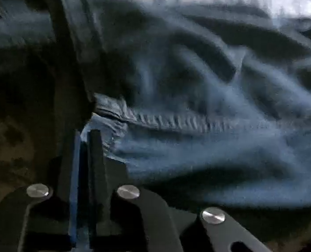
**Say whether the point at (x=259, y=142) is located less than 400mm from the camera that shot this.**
yes

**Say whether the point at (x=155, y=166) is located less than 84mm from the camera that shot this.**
no

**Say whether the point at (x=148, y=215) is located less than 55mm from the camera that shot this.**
no

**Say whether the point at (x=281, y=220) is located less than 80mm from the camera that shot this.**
no

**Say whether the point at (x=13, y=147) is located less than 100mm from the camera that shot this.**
no

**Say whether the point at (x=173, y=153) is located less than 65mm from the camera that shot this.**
no

